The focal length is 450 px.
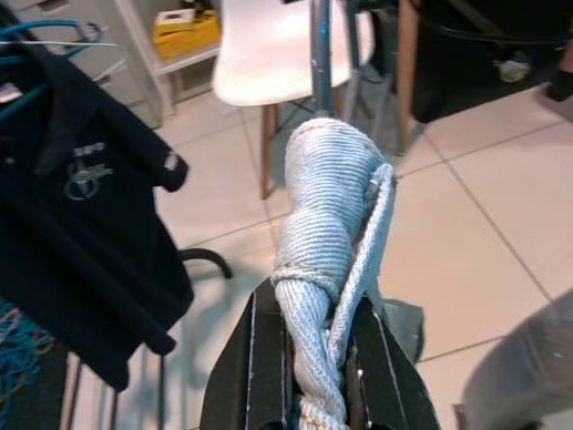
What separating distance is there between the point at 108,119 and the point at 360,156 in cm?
75.2

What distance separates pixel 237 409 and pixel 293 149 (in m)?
0.060

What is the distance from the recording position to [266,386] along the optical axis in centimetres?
6.8

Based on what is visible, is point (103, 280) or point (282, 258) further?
point (103, 280)

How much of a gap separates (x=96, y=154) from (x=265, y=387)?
779mm

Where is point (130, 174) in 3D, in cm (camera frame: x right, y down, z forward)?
(-29.2, -7.5, 83.0)

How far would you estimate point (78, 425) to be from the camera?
3.372 ft

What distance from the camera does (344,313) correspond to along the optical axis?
7.7 cm

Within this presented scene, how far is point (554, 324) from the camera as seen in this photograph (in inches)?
17.20

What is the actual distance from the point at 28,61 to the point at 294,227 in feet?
2.388

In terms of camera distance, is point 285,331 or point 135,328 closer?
point 285,331

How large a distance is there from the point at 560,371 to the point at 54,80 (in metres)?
0.747

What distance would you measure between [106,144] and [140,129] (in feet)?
0.221

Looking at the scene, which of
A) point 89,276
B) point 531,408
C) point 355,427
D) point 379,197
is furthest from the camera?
point 89,276

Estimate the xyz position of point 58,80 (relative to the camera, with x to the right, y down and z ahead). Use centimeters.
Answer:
(-34.9, -20.6, 67.7)

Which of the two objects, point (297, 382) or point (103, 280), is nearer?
point (297, 382)

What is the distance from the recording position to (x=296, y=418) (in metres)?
0.067

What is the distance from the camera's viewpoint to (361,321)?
78 mm

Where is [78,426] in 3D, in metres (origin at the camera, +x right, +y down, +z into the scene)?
(-0.492, 0.498, 1.026)

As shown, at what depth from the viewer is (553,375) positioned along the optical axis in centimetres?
43.1

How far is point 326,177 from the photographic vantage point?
9.5 centimetres

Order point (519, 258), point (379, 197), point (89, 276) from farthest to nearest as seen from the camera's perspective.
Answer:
point (519, 258), point (89, 276), point (379, 197)

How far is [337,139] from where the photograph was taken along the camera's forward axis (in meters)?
0.101
